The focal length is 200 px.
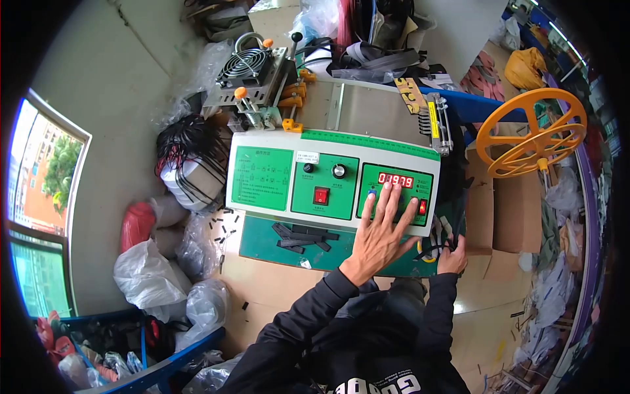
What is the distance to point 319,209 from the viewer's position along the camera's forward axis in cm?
35.6

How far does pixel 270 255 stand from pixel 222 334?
0.96 m

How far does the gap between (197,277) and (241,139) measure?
1124 mm

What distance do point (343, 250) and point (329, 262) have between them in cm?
4.3

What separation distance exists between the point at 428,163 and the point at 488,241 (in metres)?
0.62

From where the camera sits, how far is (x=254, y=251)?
0.48m

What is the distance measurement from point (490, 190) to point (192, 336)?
1.60m

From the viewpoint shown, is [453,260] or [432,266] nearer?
[453,260]

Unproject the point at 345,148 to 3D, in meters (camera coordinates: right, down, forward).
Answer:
(0.048, -0.093, 0.336)

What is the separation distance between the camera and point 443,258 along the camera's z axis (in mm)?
403

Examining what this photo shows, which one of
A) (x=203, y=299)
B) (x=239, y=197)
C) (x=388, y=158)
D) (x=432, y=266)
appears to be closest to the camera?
(x=388, y=158)

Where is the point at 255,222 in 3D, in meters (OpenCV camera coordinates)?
(-0.157, 0.052, 0.492)

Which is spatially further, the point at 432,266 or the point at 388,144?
the point at 432,266

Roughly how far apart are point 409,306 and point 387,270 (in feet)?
0.64

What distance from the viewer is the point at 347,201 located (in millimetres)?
347

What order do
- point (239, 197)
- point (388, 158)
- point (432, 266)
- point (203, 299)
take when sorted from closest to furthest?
1. point (388, 158)
2. point (239, 197)
3. point (432, 266)
4. point (203, 299)

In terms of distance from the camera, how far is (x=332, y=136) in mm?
341

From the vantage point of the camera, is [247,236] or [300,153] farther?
[247,236]

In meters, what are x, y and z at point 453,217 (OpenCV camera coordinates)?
(0.337, 0.037, 0.418)

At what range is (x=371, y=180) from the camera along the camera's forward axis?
339 millimetres

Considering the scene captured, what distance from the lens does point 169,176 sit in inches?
34.70

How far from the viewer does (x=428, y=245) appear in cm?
44.4

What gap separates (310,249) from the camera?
470 millimetres
